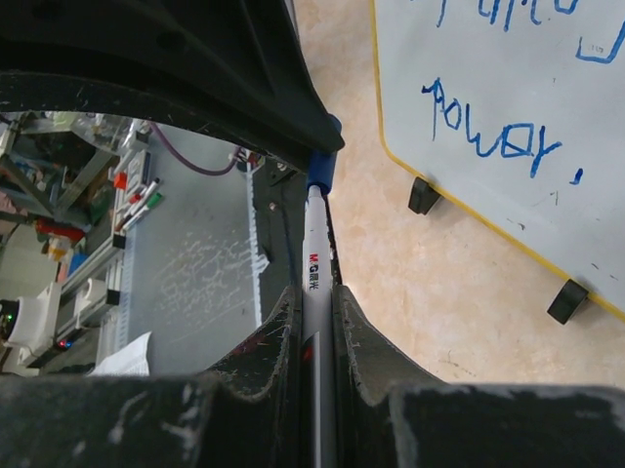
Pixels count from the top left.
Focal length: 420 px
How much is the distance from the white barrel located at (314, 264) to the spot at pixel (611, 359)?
223 mm.
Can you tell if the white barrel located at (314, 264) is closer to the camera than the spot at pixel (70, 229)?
Yes.
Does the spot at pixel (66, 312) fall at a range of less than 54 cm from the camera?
No.
